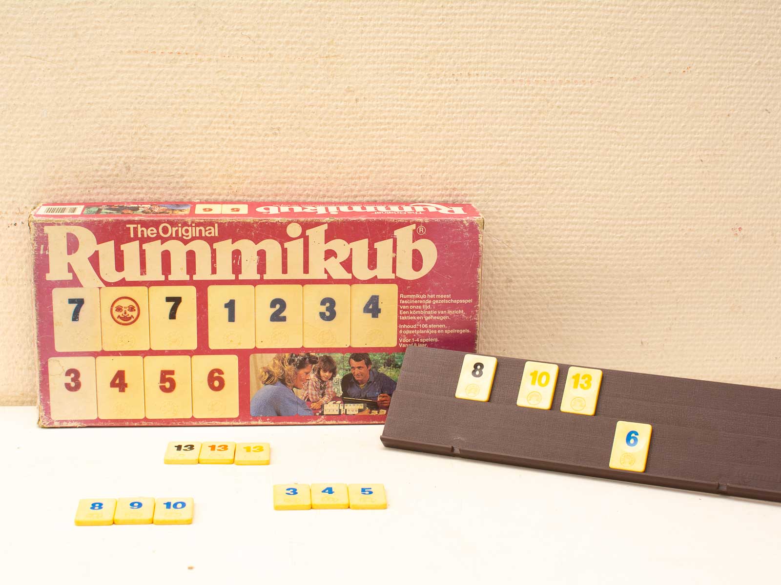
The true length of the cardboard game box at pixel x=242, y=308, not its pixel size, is 350 millimetres.
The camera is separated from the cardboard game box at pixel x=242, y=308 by 822 millimetres.
